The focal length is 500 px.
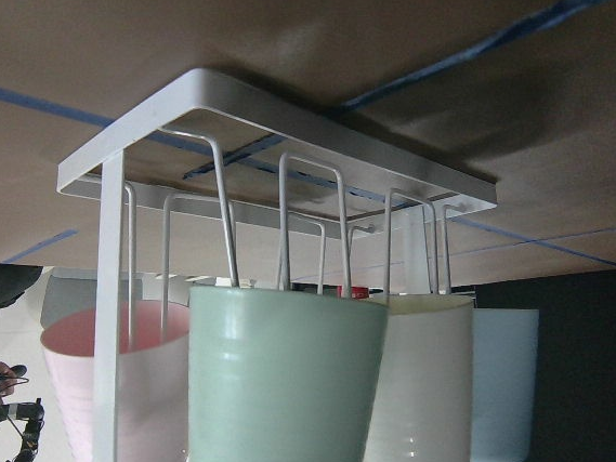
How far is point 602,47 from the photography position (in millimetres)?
170

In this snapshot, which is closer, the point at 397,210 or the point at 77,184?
the point at 77,184

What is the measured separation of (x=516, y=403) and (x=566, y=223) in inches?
9.70

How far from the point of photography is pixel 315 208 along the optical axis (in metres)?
0.36

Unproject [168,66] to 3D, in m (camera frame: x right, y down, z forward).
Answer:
(-0.048, -0.056, 0.172)

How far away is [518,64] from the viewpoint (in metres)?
0.18

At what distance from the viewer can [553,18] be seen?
0.15 m

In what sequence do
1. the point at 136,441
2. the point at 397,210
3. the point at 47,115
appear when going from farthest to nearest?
the point at 397,210
the point at 136,441
the point at 47,115

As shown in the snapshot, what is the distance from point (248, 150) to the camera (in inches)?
9.88

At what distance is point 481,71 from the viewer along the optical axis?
184 mm

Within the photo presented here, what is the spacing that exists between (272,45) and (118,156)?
0.09 m

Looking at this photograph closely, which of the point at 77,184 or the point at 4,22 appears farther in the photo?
the point at 77,184

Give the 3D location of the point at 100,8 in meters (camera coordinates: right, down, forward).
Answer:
(-0.058, -0.063, 0.142)

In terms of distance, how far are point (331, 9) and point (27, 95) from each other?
11.9 centimetres

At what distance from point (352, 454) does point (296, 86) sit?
0.13 metres

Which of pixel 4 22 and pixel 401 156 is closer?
pixel 4 22

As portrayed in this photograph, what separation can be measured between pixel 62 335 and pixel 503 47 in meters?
0.24

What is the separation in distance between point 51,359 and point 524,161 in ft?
0.87

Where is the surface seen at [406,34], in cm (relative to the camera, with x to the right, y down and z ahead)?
(3.1, -6.2, 15.9)

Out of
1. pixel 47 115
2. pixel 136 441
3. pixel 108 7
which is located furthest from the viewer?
pixel 136 441

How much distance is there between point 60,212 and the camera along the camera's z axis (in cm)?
34.9

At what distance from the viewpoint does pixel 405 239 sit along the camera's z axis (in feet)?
1.22

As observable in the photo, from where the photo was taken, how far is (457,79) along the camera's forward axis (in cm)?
18.9
